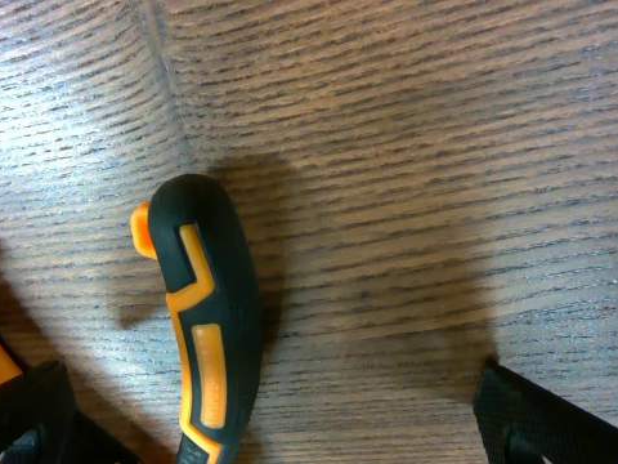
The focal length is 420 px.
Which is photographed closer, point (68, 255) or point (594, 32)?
point (594, 32)

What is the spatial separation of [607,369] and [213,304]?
8.7cm

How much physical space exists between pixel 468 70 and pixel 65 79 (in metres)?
0.077

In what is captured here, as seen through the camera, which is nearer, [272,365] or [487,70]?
[487,70]

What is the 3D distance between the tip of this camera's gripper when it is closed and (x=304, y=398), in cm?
1.5

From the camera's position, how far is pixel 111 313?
0.330 feet

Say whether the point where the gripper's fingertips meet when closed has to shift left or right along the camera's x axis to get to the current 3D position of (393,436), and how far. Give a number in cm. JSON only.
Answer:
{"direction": "right", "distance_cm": 2.9}

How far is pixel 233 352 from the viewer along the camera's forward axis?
3.32 inches

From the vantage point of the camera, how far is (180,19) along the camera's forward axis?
75 millimetres

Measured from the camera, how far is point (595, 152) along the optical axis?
0.080 m

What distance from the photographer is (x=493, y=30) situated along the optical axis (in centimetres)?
7.3

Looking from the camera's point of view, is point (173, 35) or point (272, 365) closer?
point (173, 35)

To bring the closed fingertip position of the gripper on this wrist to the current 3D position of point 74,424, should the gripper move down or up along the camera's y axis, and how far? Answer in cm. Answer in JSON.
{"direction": "down", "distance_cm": 1.9}

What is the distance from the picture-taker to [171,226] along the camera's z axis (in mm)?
73

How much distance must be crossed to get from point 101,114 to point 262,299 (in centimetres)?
5.3

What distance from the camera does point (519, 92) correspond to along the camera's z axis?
7.6cm

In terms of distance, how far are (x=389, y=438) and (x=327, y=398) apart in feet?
0.065

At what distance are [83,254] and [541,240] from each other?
0.100m

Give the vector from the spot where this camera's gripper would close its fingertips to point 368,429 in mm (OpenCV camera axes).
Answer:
(23, 16, 14)

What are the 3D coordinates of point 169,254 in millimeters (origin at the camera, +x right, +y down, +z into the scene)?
(-26, 4, 76)

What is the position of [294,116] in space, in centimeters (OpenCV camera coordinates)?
(-0.3, -2.2, 8.0)

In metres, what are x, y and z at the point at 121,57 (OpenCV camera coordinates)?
(-0.036, -0.034, 0.078)

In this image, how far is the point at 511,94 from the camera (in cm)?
7.7

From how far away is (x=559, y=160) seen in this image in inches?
3.15
